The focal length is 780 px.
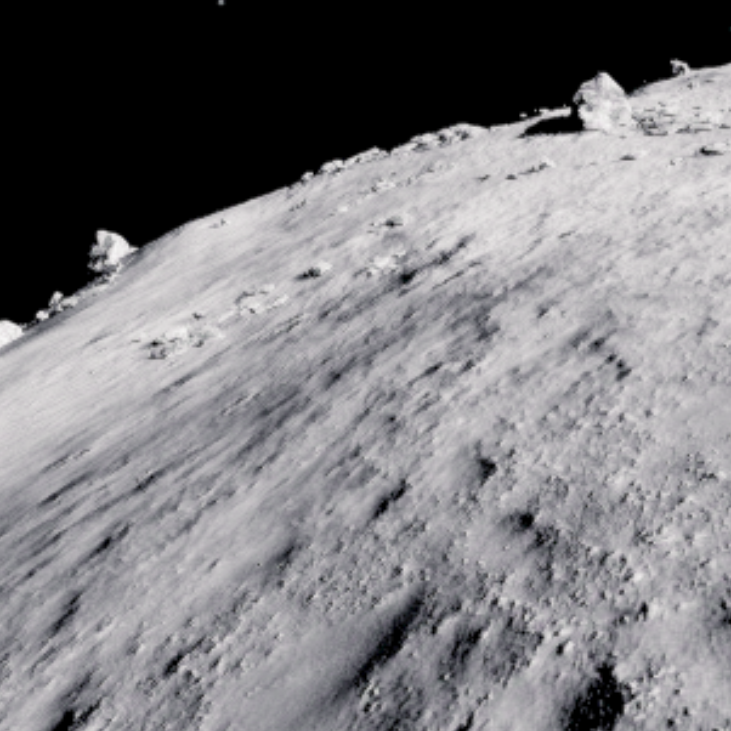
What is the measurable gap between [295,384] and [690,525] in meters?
10.3

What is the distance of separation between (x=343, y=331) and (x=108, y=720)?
12179 millimetres

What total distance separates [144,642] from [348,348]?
8.78 m

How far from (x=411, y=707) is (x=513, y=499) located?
2303 mm

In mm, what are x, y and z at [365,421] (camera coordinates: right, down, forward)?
(38, 670, 10934)

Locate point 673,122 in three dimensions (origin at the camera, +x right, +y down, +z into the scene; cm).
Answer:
(1575, -1227, 3686)

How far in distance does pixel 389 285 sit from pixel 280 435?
11980mm

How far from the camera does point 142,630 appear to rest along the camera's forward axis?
826cm

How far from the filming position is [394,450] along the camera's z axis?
9417 mm

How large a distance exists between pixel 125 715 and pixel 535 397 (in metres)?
4.94

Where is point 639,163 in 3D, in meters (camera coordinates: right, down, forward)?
(11.66, -8.50, 31.14)

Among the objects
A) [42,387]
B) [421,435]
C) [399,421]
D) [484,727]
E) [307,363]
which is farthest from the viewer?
[42,387]

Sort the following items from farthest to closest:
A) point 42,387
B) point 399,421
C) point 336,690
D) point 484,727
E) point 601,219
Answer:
1. point 42,387
2. point 601,219
3. point 399,421
4. point 336,690
5. point 484,727

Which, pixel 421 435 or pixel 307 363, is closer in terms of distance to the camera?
pixel 421 435

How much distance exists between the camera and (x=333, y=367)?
48.8ft

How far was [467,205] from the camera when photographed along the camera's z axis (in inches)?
1279

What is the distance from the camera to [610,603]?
501cm

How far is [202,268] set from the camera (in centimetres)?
4088

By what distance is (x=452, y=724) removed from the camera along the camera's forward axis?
4.78 m

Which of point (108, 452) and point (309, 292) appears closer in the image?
point (108, 452)

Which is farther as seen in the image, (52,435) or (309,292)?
(309,292)

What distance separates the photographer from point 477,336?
12.8 metres

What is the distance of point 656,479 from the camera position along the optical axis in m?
6.16
